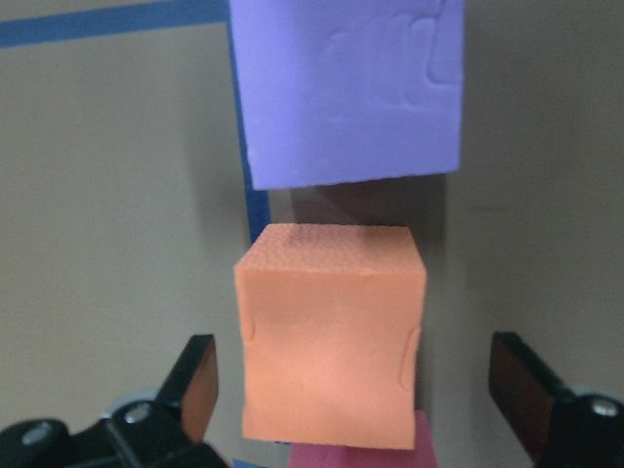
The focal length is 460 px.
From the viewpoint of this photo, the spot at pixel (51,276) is 21.4 centimeters away.
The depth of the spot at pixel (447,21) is 10.2 centimeters.
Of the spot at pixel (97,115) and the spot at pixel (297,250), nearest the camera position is the spot at pixel (297,250).
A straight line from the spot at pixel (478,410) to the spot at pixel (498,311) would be 5.1 centimeters long.
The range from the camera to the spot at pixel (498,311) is 19.7 centimeters.
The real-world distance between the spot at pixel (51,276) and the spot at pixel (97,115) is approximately 8.0 centimeters.
